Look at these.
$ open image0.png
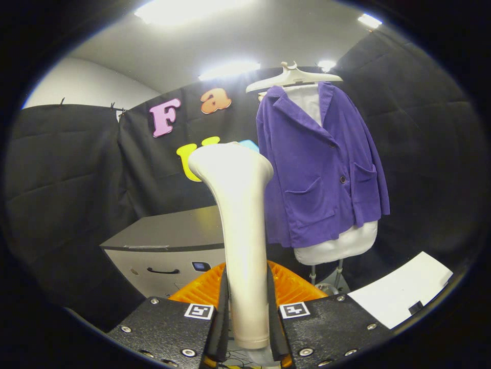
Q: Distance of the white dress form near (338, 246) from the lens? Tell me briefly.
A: It's 462 mm away.
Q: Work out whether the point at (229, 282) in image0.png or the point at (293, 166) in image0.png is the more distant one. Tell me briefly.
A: Looks like the point at (293, 166) in image0.png.
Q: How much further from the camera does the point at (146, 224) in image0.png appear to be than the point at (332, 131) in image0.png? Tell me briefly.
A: 102 mm.
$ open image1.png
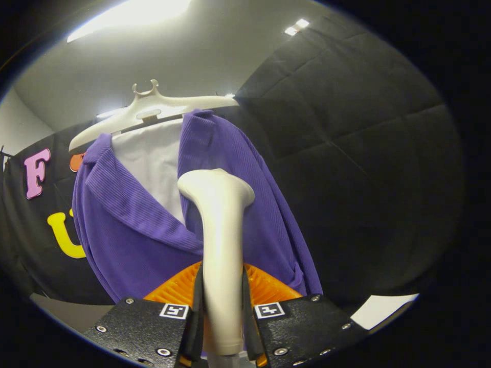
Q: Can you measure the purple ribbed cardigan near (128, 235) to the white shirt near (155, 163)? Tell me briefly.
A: Looks like 138 mm.
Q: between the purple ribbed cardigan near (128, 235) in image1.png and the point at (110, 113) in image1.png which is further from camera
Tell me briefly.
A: The point at (110, 113) in image1.png sits farther back.
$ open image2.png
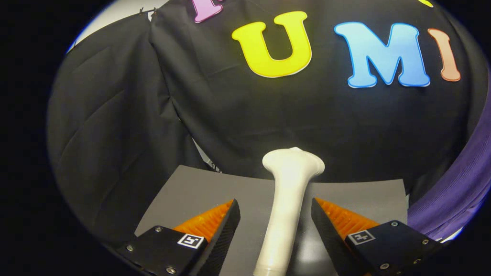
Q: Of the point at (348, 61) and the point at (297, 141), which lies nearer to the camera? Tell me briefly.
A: Pretty sure it's the point at (348, 61).
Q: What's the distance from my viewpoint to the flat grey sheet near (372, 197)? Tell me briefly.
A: Somewhere near 168 mm.
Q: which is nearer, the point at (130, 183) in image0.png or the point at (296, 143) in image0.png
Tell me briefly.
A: The point at (296, 143) in image0.png is nearer the lens.
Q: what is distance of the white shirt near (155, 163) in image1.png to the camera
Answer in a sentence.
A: The white shirt near (155, 163) in image1.png sits about 243 mm away.
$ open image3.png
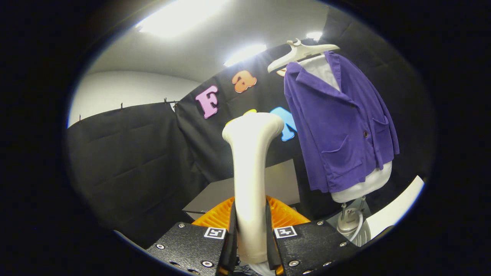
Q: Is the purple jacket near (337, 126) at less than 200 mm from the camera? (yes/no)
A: no
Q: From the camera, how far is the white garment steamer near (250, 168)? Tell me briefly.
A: It's roughly 124 mm from the lens.
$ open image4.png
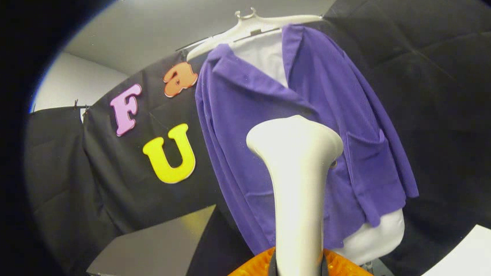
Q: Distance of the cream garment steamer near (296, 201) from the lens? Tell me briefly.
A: Close to 117 mm.
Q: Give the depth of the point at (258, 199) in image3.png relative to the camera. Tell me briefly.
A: I'd estimate 110 mm.
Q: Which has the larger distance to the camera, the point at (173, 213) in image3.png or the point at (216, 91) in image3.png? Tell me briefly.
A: Farther: the point at (216, 91) in image3.png
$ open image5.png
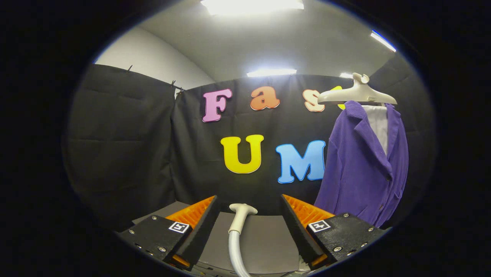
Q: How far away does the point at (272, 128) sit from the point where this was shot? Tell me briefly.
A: The point at (272, 128) sits about 882 mm away.
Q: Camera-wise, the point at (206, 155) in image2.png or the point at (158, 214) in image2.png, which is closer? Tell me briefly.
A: The point at (158, 214) in image2.png is closest.
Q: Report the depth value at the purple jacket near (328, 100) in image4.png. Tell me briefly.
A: It's 350 mm away.
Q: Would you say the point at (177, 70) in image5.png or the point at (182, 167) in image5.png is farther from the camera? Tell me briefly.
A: The point at (177, 70) in image5.png, it's more distant.
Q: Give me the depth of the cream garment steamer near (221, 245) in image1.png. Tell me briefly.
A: Close to 116 mm.
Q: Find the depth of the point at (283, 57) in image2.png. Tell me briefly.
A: The depth is 503 mm.
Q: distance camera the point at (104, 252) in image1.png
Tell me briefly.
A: 163 mm, roughly.
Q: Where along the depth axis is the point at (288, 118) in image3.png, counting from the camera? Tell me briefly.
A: Its depth is about 954 mm.
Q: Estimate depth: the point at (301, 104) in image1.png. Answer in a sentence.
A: The camera is 647 mm from the point at (301, 104) in image1.png.
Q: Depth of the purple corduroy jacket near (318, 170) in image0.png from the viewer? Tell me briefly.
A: Its depth is about 487 mm.
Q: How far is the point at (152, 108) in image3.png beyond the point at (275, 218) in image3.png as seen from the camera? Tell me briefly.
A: It's 883 mm farther away.
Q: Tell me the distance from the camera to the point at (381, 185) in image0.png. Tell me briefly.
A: Roughly 431 mm from the viewpoint.
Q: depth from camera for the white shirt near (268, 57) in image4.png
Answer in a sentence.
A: The white shirt near (268, 57) in image4.png sits about 408 mm away.
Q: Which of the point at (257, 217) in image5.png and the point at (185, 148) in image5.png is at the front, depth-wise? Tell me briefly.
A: The point at (257, 217) in image5.png is in front.
